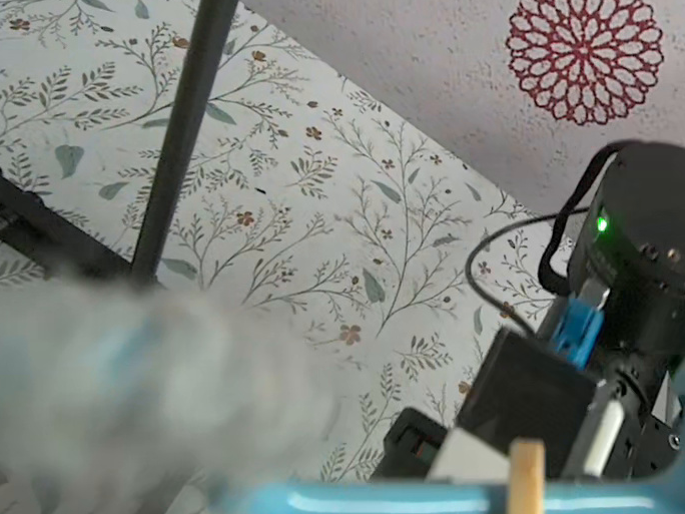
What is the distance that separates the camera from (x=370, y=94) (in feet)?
2.595

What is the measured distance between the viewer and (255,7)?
847mm

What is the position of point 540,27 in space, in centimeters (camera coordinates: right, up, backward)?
(21.0, 23.3, -68.4)

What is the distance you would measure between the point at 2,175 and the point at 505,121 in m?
0.479

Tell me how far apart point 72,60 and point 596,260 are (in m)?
0.586

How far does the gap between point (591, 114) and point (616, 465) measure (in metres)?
0.566

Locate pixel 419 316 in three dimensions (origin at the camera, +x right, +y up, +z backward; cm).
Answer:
(7.2, -4.8, -63.0)

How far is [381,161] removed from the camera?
734 mm

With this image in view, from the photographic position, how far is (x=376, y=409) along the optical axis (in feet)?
1.858

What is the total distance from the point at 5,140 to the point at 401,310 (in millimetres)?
336

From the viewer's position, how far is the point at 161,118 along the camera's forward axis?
67.4 centimetres

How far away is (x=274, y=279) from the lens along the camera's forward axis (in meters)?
0.609

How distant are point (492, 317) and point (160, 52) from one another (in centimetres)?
41.1

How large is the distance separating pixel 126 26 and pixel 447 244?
0.378 m

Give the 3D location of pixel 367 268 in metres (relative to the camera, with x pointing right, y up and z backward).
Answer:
(0.027, -0.007, -0.645)

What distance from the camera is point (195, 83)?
0.381m

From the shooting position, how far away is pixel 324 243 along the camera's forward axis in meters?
0.646

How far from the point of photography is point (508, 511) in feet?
0.269
